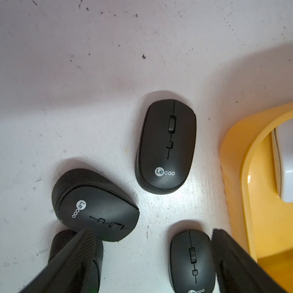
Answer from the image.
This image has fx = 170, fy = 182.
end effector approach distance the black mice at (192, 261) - 6 centimeters
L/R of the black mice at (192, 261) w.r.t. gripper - right
